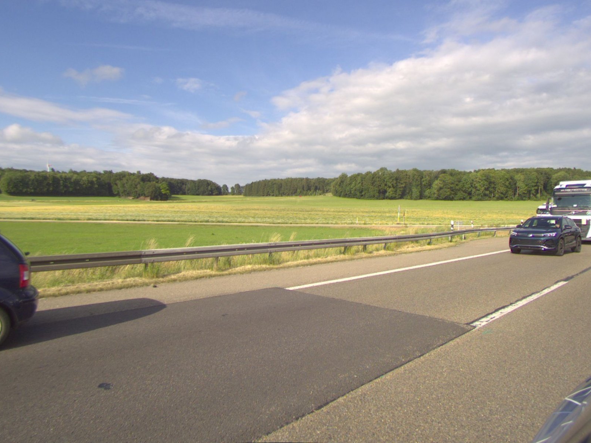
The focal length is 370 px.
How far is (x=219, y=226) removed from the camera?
63366 millimetres

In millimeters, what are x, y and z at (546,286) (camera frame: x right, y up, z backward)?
(5445, -1361, -8192)

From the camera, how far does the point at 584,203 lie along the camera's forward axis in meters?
22.7

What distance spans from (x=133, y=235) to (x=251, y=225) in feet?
75.8

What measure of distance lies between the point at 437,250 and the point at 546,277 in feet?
25.2

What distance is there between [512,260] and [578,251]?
232 inches

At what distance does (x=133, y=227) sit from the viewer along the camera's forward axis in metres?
61.3

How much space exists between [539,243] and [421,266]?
7.27m

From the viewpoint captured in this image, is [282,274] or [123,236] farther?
[123,236]

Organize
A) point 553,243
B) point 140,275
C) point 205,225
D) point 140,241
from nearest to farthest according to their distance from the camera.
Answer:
point 140,275 < point 553,243 < point 140,241 < point 205,225

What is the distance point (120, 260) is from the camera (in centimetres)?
831

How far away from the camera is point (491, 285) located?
8419 mm

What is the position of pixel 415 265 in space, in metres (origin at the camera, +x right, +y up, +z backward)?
(3.89, -1.37, -12.08)

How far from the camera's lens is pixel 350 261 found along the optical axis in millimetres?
12970

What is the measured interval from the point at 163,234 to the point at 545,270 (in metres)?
41.6

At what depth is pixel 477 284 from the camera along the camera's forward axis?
338 inches

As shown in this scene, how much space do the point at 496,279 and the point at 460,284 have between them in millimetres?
1380

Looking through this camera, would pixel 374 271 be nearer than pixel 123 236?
Yes

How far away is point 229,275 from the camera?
9.74m

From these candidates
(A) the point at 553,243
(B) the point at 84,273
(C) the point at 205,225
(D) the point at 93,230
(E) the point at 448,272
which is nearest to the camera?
(E) the point at 448,272

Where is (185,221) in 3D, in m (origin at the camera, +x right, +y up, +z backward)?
(-22.62, -0.02, -74.45)

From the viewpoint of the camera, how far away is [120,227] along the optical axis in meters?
61.3

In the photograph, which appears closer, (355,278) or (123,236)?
(355,278)
